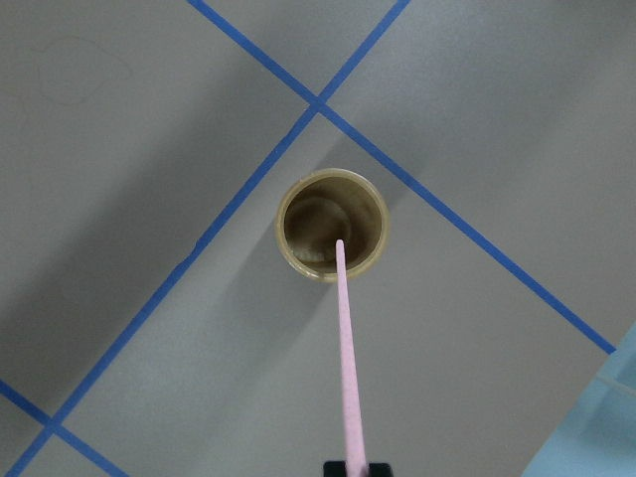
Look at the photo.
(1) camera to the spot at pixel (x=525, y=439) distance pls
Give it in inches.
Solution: Roughly 18.8 in
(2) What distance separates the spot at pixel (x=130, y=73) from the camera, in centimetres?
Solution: Roughly 43.9 cm
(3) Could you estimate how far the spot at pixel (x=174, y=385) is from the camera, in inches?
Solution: Roughly 17.5 in
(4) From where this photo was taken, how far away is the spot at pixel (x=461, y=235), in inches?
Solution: Roughly 18.5 in
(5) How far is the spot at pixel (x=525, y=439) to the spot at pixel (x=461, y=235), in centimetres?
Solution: Roughly 22.4 cm
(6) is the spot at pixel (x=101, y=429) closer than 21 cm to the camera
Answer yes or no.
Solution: No
